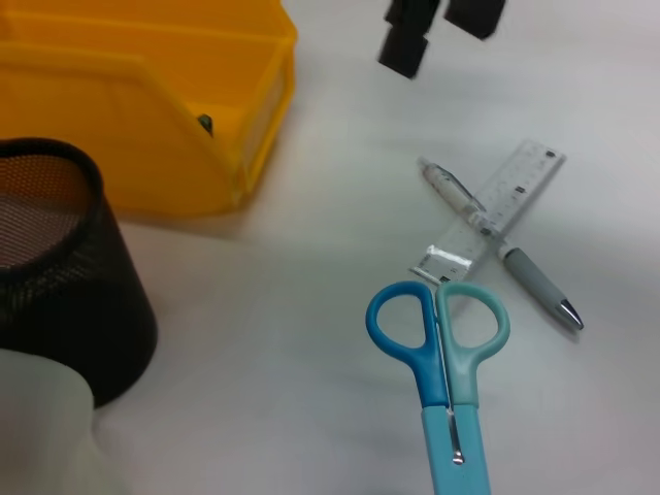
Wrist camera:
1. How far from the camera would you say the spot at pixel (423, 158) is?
41.9cm.
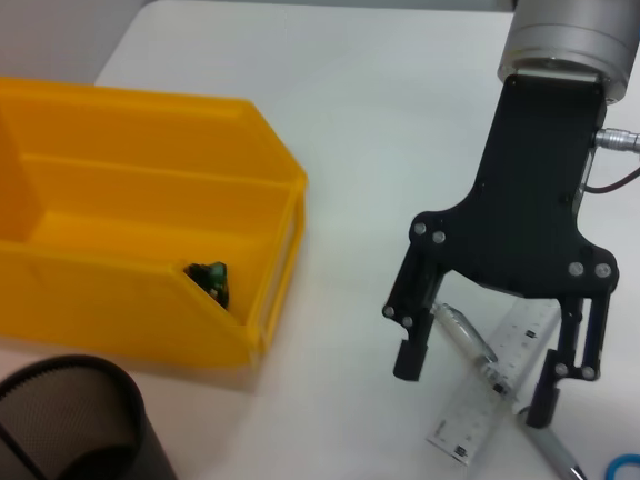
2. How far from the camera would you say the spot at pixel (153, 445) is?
31.9cm.
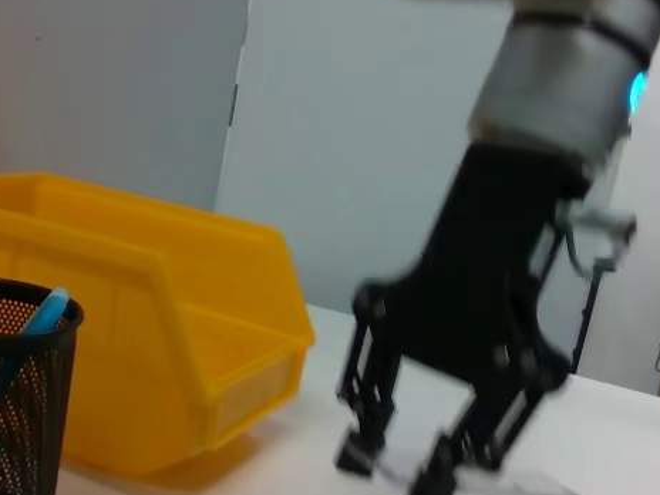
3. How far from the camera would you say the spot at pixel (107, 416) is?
42.6cm.
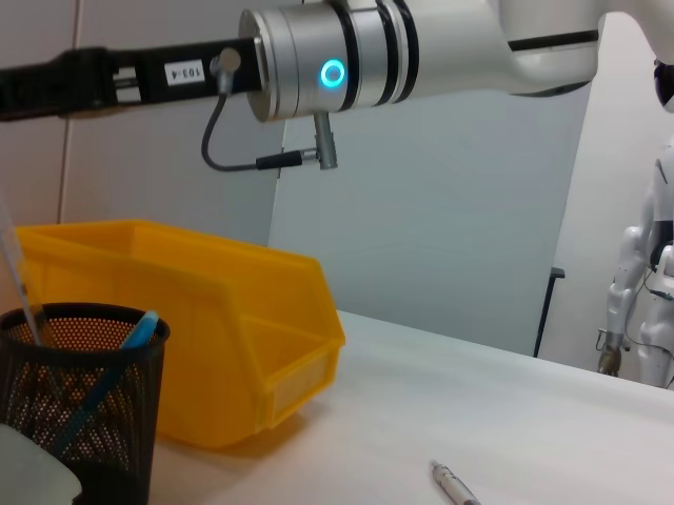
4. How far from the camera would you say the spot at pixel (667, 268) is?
168.3cm.
